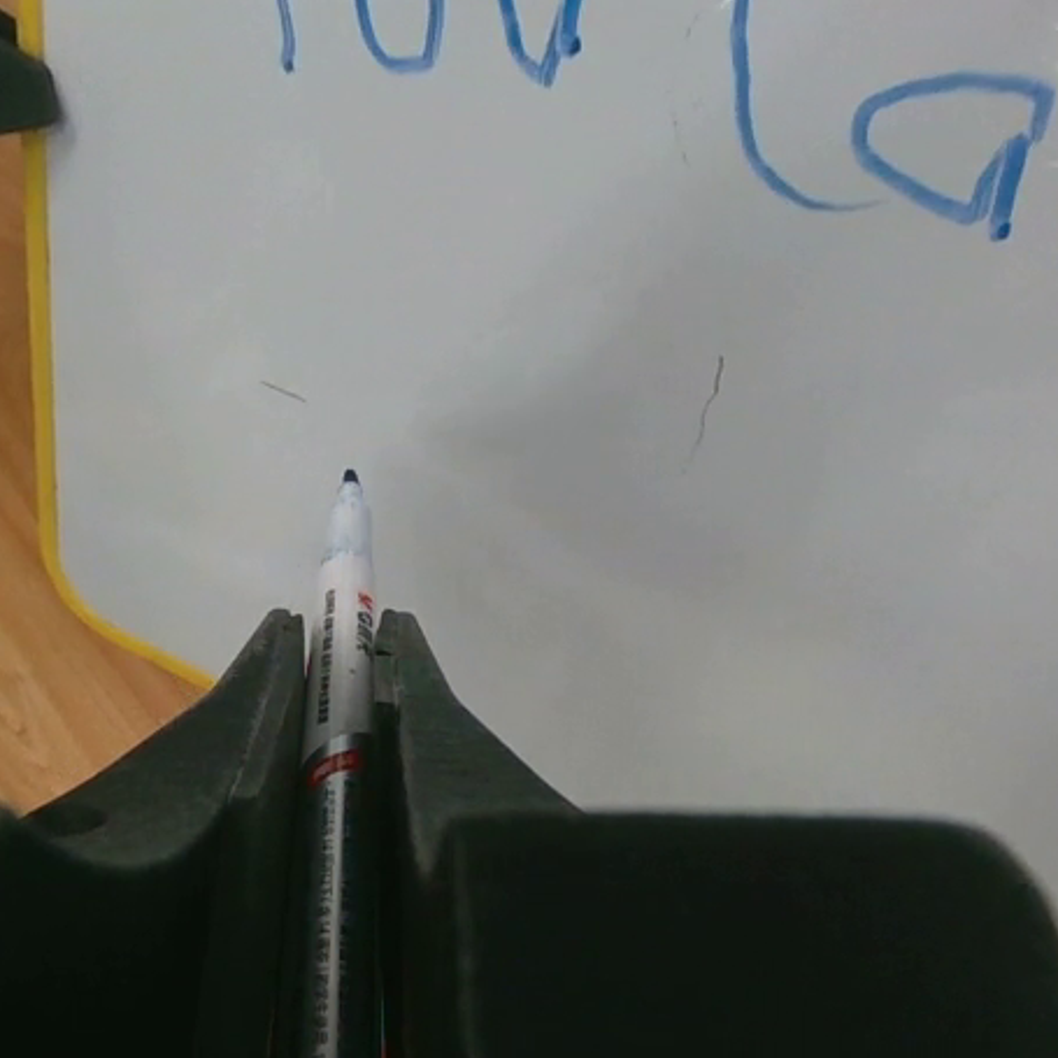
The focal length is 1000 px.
**In camera-relative terms, what left/right, up/down and forward/back movement carries the marker at (336,987) to the position of the whiteboard at (803,284)? No need to be exact.**
Right 7 centimeters; up 8 centimeters; forward 8 centimeters

**In the camera's frame, what displacement brings the whiteboard at (803,284) to where the blue handwritten lettering at (994,196) is? Give left/right, up/down and forward/back. No need to be exact.**
Right 2 centimeters; up 1 centimeter; back 2 centimeters

**Is the blue handwritten lettering too wide to fit in the gripper, which opens to 5.2 centimeters?**
No

